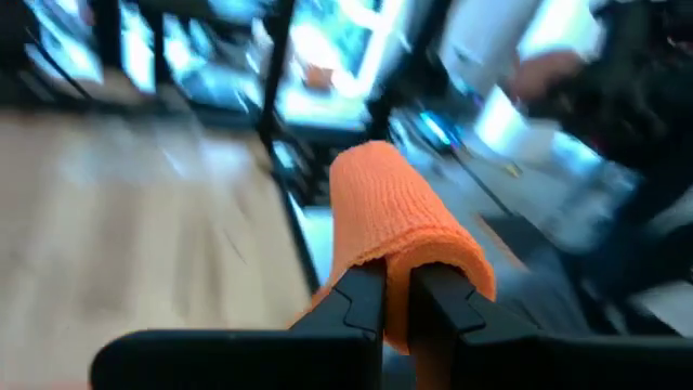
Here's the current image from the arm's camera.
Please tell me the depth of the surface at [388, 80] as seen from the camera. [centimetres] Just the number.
68.5
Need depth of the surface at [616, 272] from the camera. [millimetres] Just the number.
625
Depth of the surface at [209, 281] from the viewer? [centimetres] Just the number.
39.1
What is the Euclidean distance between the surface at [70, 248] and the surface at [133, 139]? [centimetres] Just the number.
23.0
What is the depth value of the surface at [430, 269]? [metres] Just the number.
0.082
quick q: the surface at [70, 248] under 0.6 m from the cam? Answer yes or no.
yes
